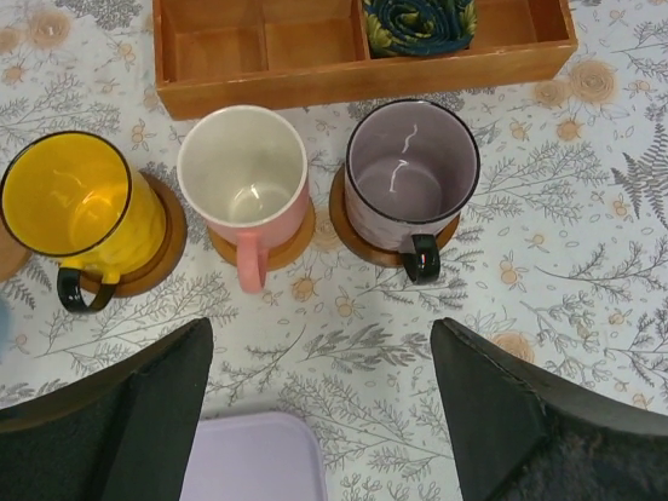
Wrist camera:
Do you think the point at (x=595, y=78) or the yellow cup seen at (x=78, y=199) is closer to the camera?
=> yellow cup seen at (x=78, y=199)
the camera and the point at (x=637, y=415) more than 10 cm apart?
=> No
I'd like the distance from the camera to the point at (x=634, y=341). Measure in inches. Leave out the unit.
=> 15.1
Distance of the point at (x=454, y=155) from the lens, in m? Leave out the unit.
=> 0.347
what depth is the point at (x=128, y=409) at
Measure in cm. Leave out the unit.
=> 8.5
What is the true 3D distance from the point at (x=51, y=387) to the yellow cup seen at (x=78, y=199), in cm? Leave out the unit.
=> 15.2
